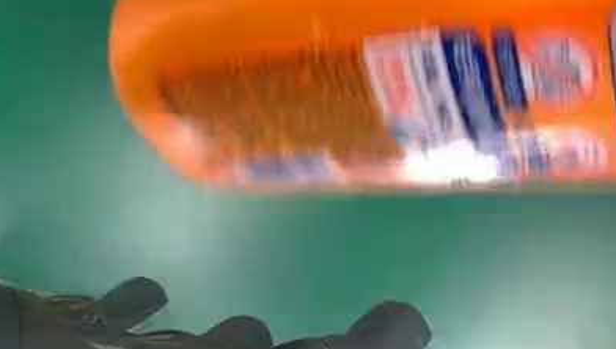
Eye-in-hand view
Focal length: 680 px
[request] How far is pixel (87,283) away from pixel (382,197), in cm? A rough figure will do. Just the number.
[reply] 35
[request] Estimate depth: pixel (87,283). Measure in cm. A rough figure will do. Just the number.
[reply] 57
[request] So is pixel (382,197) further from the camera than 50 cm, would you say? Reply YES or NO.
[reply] NO.
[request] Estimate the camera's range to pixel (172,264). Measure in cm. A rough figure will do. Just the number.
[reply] 47
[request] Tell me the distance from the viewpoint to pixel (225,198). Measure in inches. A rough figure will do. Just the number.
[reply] 15
